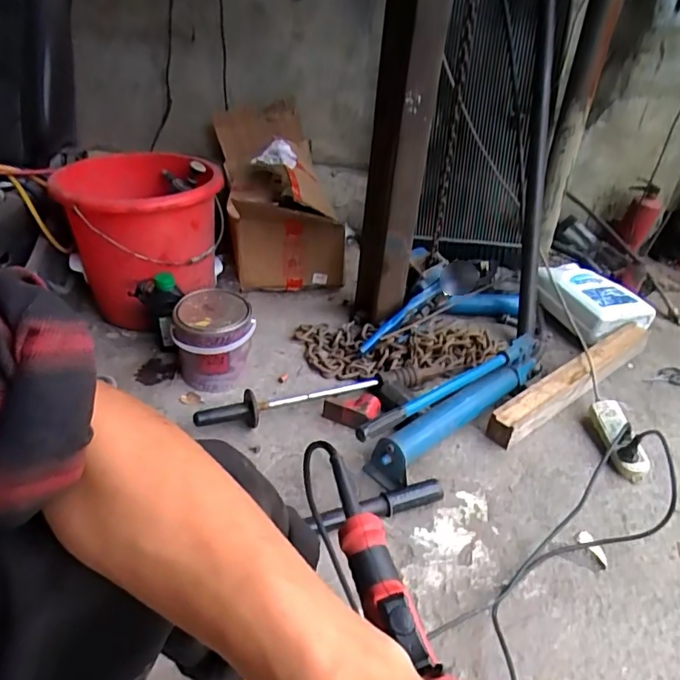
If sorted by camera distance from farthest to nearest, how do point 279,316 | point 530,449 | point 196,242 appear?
point 279,316 → point 196,242 → point 530,449

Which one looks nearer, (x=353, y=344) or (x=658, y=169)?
(x=353, y=344)

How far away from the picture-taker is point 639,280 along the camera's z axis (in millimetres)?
1373

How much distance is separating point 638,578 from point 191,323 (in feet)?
2.964

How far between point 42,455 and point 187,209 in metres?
0.971

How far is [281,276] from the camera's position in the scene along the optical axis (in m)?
1.454

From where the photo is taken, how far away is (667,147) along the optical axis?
4.597 feet

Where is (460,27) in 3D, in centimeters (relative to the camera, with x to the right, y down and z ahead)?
(19.4, -50.3, 84.3)

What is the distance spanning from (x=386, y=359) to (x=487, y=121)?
74.2 centimetres

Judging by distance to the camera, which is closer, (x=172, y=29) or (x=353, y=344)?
(x=353, y=344)

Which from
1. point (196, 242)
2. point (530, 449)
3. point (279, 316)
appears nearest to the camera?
point (530, 449)

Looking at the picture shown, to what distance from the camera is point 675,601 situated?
796mm

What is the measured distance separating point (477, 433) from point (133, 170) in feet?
3.383

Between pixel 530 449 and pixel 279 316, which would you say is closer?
pixel 530 449

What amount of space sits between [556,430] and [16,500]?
40.41 inches

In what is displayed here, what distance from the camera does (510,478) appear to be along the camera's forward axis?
97.5 cm

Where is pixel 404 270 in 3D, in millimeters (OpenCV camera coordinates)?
(151, -163, 1224)

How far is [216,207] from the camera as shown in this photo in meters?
1.311

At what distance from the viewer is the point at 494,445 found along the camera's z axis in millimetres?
1035

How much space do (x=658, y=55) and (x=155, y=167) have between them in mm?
1239

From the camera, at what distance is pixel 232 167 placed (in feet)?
5.534

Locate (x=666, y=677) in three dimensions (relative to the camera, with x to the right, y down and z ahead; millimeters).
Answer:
(436, 451, 700)

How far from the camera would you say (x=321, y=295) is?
1477 mm
